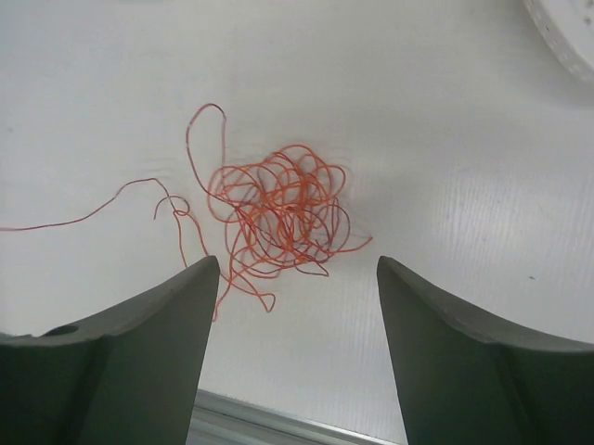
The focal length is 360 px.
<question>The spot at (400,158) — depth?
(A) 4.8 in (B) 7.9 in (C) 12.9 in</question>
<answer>C</answer>
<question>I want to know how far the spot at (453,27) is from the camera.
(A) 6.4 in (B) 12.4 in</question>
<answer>B</answer>
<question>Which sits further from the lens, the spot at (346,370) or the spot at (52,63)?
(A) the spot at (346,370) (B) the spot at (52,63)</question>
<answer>B</answer>
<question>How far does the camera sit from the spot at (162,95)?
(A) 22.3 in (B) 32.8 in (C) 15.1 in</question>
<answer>C</answer>
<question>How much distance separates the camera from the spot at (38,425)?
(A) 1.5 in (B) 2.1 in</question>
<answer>B</answer>
